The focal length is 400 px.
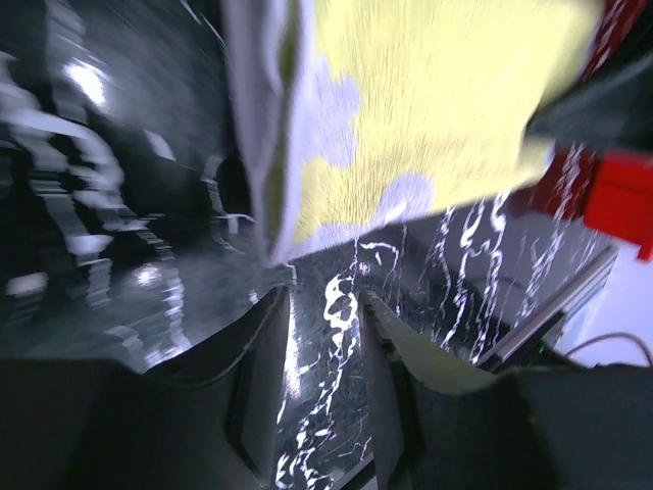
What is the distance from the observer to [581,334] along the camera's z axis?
2.453 feet

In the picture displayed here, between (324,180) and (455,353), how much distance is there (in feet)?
0.940

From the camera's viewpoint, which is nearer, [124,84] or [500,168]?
[124,84]

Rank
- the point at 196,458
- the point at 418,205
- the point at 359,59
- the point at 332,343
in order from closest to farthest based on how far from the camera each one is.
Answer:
the point at 196,458 < the point at 359,59 < the point at 418,205 < the point at 332,343

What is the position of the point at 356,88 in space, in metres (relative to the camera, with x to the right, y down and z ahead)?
(0.010, -0.058, 0.145)

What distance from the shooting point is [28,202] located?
0.114m

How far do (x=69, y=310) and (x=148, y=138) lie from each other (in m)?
0.064

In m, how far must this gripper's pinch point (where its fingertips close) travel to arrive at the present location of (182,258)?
0.057

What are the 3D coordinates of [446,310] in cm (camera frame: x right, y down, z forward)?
(9.7, 5.1, 32.6)

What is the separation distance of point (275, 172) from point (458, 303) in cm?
24.8

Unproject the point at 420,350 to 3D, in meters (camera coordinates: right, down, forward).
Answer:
(0.020, 0.022, 0.087)

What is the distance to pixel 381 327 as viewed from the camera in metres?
0.106

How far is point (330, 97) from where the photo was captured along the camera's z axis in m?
0.137

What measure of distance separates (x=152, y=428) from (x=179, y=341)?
126 millimetres

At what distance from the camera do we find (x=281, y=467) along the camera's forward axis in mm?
256

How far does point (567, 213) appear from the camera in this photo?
1.419ft

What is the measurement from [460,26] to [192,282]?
15.7cm

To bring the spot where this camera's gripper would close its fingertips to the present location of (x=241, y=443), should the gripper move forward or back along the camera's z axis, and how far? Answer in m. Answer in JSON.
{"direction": "back", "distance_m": 0.068}

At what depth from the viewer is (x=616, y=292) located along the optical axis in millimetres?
722

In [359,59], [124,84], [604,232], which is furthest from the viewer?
[604,232]

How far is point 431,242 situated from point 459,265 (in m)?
0.056

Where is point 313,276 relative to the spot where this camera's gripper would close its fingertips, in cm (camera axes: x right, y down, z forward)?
(-0.5, -0.5, 5.7)

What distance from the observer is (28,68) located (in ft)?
0.338

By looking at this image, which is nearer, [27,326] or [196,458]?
[196,458]

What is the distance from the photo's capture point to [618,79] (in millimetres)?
238

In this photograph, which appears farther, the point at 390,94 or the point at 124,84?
the point at 390,94

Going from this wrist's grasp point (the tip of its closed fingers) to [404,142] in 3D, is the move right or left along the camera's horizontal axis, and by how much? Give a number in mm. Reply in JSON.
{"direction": "right", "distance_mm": 36}
